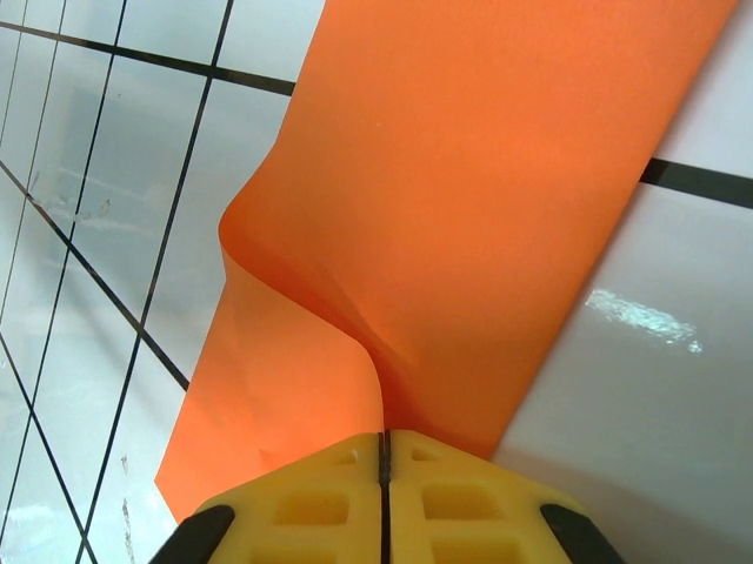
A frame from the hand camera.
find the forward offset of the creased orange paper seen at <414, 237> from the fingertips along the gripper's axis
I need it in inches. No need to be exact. 1in or so.
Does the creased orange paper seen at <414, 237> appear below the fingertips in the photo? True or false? False.
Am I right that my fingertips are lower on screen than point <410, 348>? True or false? True.
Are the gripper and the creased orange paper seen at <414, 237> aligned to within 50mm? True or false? True.
